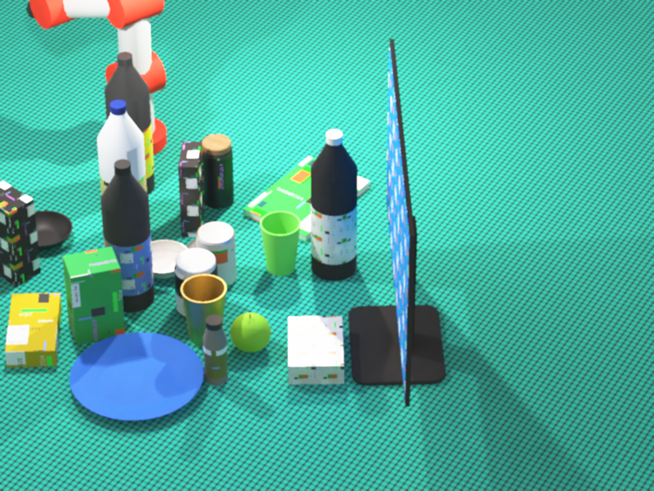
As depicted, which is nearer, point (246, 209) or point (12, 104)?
point (246, 209)

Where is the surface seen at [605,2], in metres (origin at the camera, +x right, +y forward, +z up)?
(0.632, 5.092, 0.550)

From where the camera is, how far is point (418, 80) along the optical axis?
190.49 inches

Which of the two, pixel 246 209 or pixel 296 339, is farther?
pixel 246 209

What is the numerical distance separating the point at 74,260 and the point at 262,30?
1.092 meters

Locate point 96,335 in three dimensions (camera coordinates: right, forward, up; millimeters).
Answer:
(-426, 4139, -165)

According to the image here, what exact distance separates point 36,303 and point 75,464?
1.351 ft

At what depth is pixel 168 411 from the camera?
3.968 meters

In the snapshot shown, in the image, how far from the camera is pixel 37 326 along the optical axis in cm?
412.3

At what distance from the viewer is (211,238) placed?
421.3 cm

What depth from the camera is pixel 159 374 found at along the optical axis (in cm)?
406.7

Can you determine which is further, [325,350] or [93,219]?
[93,219]

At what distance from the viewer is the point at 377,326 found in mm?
4166

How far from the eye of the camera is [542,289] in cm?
426.9

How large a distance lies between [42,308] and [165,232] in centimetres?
35.4

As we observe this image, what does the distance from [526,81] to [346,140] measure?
449 millimetres

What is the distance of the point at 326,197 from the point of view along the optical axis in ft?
13.681
